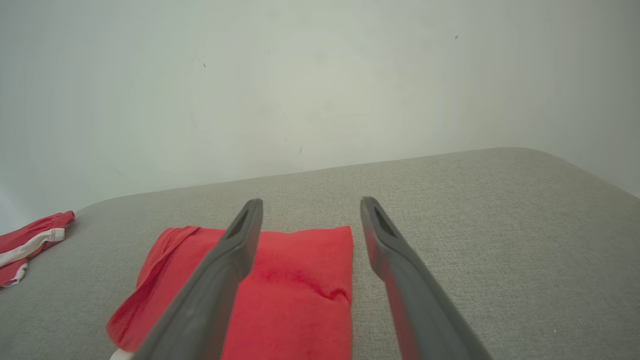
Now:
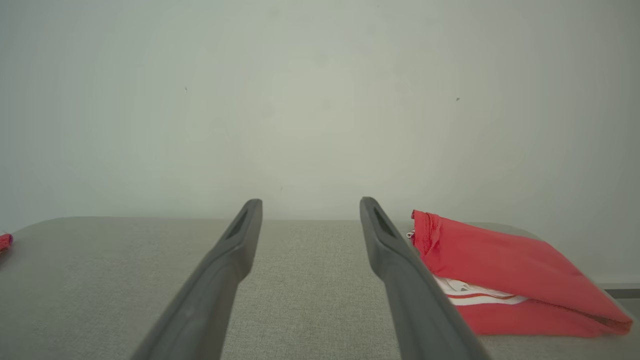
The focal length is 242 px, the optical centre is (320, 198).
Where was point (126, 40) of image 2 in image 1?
[146, 27]
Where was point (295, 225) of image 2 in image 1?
[320, 169]
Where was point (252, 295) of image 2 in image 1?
[297, 213]
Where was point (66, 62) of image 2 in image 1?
[93, 56]
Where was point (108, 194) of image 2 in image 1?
[144, 176]
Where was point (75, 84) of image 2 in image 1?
[103, 76]
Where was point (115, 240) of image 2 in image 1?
[167, 200]
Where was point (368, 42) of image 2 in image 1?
out of view
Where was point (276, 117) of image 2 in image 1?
[289, 79]
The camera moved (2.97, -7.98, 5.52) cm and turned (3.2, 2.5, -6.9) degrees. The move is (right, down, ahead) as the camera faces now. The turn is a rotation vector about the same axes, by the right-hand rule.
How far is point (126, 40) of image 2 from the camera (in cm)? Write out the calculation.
In image 1: (146, 27)
Lens distortion: too large to triangulate
Depth by eye: about 48.9 cm
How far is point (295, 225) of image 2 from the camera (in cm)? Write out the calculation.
In image 1: (320, 169)
Lens distortion: small
Without the rotation = (320, 169) rotated by (-3.2, -2.5, 6.9) degrees = (312, 182)
Parallax in y = 182 - 225 = -43 px
Pixels from centre = 182 - 198 = -16 px
Depth = (focal length * move down - pixels from centre * move ahead) / parallax = (242 * (-7.98) - (-16) * 5.52) / (-43) = (-1931.16 - (-88.32)) / (-43) = -1842.84 / (-43) = 42.9 cm
